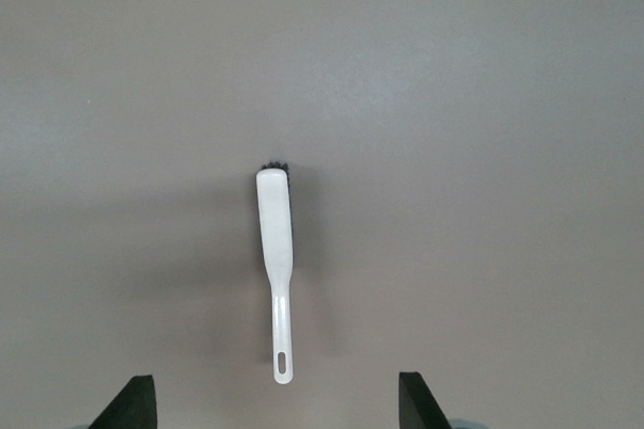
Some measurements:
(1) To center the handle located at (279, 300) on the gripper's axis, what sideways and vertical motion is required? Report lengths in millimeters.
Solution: 20 left, then 81 down
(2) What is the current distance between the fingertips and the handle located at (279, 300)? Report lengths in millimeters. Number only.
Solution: 398
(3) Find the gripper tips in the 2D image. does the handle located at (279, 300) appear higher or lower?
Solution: Higher
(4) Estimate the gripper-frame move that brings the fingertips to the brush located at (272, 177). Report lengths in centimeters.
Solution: 2.6 left, then 8.3 up, then 36.2 forward
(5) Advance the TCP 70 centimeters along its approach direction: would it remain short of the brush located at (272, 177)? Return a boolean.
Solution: False
